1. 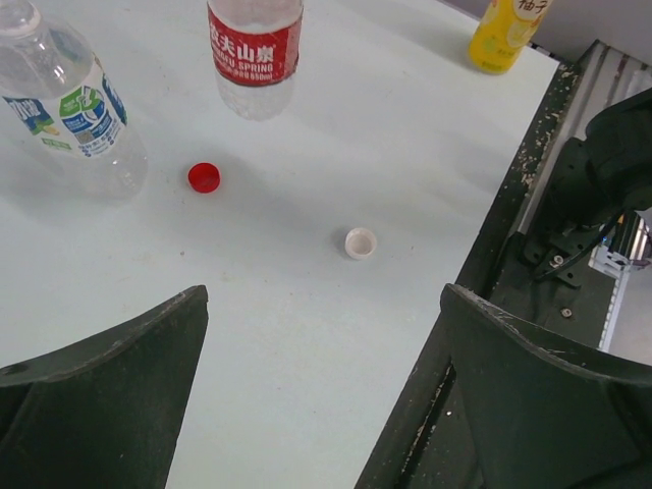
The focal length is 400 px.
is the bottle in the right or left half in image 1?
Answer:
left
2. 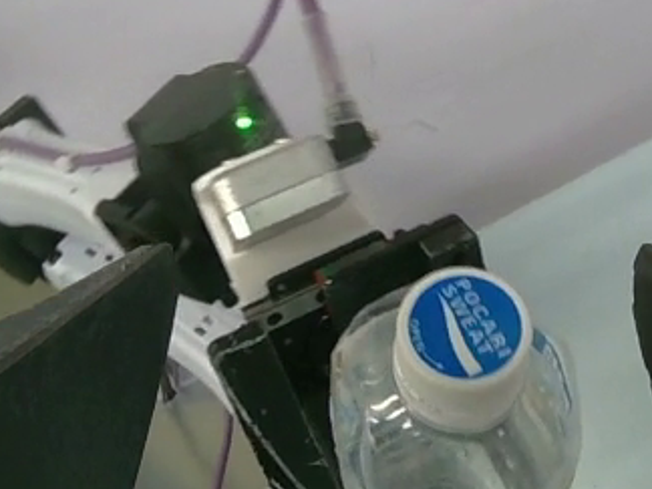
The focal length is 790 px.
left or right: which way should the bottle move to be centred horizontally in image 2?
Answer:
left
